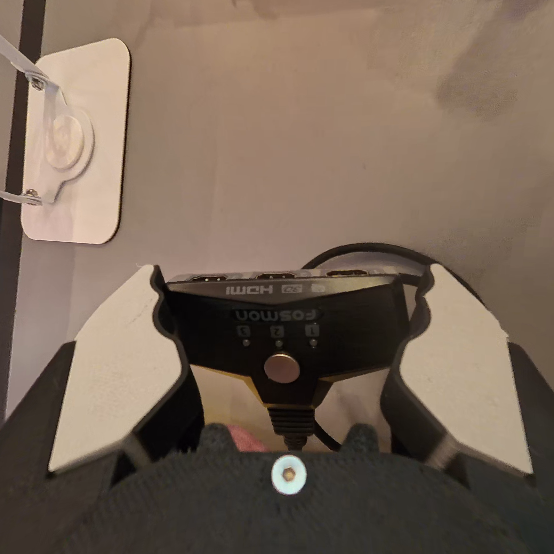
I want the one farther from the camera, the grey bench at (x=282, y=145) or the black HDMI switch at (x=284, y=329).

grey bench

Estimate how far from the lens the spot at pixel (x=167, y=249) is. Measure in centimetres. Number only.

29.6

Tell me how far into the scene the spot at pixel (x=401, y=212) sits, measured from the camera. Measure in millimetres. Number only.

210

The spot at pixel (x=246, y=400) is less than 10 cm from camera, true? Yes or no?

no

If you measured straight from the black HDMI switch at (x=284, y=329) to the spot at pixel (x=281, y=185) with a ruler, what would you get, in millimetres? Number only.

176

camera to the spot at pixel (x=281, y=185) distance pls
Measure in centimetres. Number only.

24.9

